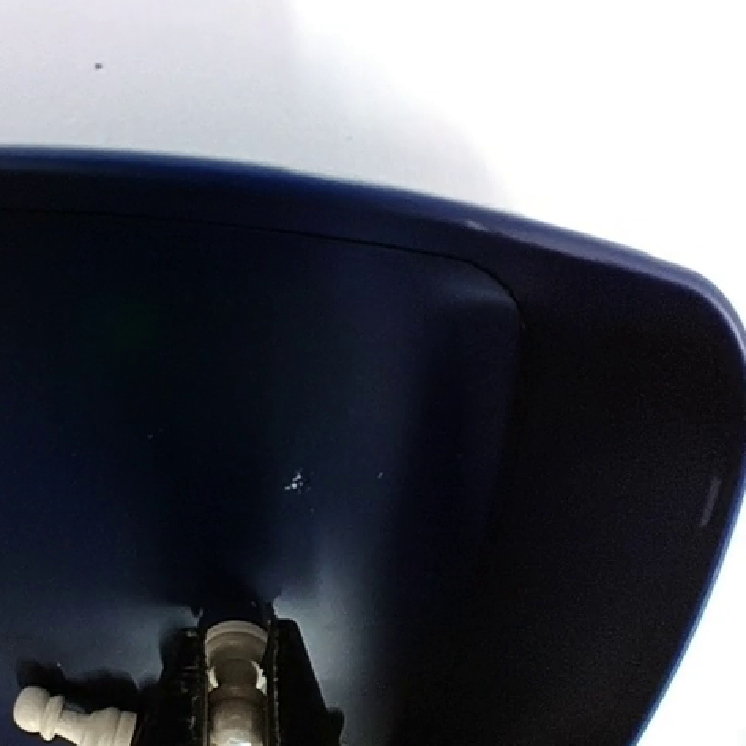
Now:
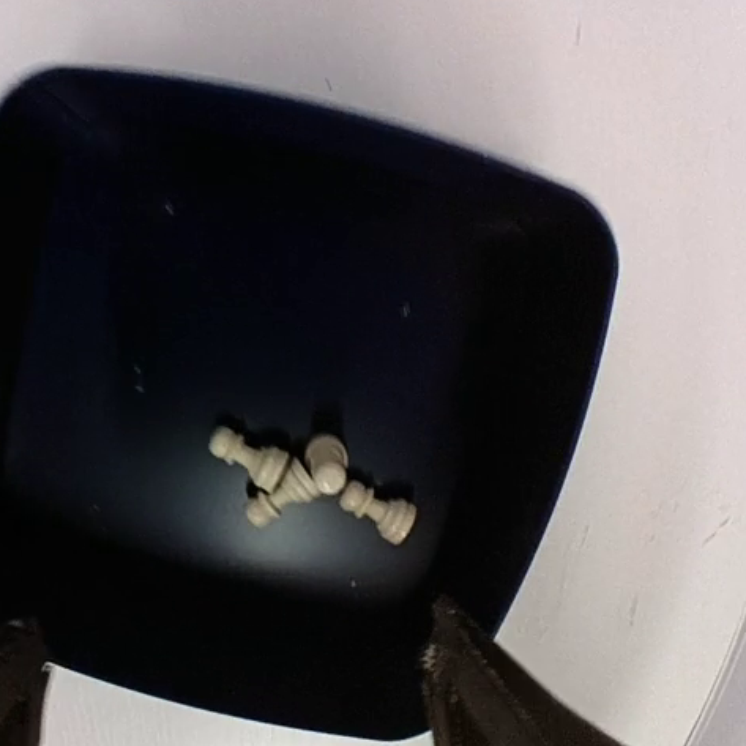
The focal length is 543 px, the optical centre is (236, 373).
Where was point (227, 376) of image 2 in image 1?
[16, 620]
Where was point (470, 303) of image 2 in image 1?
[415, 451]
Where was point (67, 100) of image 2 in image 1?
out of view
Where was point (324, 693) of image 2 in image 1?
out of view
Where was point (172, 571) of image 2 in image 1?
out of view
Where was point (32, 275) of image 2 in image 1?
out of view
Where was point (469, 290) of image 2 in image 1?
[411, 430]
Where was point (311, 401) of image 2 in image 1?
[156, 644]
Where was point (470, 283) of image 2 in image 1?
[413, 415]
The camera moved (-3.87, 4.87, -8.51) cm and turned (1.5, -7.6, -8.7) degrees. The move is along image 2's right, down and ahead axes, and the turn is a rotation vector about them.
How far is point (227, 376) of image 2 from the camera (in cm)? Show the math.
In image 1: (16, 620)
Lens distortion: too large to triangulate
Depth ≈ 19.3 cm
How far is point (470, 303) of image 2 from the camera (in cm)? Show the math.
In image 1: (415, 451)
Lens distortion: too large to triangulate
Depth ≈ 18.0 cm
